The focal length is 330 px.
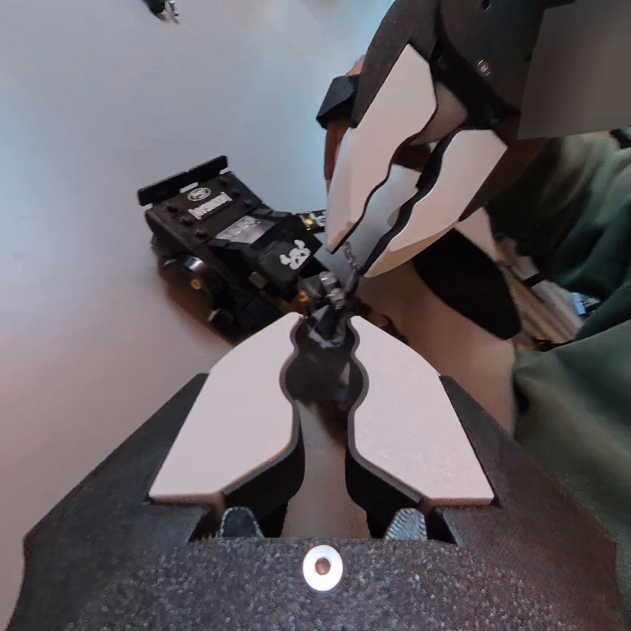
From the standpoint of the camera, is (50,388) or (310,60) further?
(310,60)

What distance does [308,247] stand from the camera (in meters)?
0.174

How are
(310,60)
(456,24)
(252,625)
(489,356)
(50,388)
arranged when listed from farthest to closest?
(310,60)
(489,356)
(456,24)
(50,388)
(252,625)

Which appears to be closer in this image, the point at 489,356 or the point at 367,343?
the point at 367,343

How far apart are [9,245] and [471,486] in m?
0.175

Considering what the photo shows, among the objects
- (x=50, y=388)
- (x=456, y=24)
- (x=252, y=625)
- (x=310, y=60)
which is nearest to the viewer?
(x=252, y=625)

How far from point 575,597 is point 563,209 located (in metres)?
0.348

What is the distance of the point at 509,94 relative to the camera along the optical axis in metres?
0.157

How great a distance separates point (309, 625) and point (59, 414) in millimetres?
114

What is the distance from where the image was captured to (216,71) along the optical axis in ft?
0.947

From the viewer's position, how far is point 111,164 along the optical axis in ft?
0.593

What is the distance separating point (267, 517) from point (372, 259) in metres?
0.131

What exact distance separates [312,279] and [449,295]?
210 mm

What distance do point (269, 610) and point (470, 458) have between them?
48mm

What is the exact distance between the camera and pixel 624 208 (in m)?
0.282

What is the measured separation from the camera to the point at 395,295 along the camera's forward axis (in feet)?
0.918

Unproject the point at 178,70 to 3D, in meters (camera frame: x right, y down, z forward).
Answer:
(-0.097, -0.174, 0.258)

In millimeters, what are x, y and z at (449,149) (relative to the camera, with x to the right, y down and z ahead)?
(66, -79, 163)

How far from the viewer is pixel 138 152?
0.642 ft

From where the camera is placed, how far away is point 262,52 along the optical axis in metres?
0.365

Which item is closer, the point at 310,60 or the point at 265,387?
the point at 265,387

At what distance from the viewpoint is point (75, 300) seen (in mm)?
136

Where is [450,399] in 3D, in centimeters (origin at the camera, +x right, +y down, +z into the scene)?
(3.6, 2.3, 8.3)
